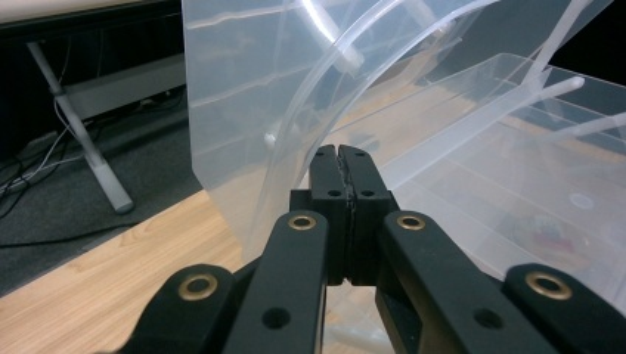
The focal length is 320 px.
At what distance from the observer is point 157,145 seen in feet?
5.298

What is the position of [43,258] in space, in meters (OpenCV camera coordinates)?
(-0.936, 0.289, 1.107)

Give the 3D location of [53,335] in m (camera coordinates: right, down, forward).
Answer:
(-0.230, 0.143, 0.284)

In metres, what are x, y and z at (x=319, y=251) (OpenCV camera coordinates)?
(0.002, 0.016, 0.068)

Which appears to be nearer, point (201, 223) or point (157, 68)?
point (201, 223)

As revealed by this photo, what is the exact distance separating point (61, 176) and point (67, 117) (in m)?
0.324

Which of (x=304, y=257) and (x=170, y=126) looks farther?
(x=170, y=126)

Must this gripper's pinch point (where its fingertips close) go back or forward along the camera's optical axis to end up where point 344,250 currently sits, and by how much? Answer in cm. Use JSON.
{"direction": "back", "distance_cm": 2.2}

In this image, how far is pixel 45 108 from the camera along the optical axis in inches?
60.08

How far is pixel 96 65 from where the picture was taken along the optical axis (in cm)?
150.4

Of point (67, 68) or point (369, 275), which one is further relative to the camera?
point (67, 68)

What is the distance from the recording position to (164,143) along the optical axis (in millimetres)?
1623

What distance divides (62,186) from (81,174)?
9.0cm

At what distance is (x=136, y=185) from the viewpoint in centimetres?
139.6

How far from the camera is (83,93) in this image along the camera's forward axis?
1292mm

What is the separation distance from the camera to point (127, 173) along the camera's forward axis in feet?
4.760

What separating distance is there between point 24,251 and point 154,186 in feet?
1.574

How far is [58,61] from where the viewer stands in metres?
1.374

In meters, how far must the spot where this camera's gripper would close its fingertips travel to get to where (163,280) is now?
0.285

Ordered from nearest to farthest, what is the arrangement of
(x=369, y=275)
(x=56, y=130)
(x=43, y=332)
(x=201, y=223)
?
(x=369, y=275), (x=43, y=332), (x=201, y=223), (x=56, y=130)

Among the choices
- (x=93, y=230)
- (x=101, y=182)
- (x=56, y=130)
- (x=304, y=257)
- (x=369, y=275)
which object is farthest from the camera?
(x=56, y=130)

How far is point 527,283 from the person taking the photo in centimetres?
5.9

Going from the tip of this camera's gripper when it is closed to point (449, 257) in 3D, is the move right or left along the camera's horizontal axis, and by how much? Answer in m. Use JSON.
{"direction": "right", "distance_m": 0.017}

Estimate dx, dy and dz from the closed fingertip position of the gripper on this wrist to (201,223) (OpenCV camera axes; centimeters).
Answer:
(-14.2, 5.0, 27.0)

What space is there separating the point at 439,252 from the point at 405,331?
0.79 inches

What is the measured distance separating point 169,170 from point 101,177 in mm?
274

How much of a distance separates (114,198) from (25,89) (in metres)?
0.709
